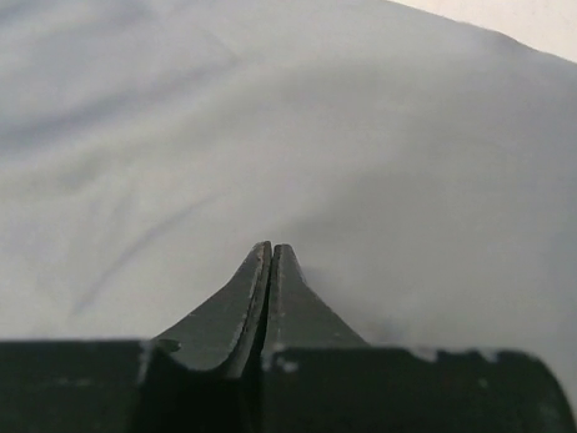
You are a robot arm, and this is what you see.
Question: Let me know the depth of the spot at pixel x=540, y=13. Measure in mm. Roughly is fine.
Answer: Approximately 406 mm.

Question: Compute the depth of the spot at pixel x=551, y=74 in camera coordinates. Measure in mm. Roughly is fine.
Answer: Approximately 222 mm.

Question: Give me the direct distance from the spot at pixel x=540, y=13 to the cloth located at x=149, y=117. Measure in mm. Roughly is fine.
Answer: Approximately 368 mm.

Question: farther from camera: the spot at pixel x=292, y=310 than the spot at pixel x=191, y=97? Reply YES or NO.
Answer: NO.

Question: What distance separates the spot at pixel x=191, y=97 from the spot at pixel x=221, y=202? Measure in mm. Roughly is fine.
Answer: Approximately 47 mm.

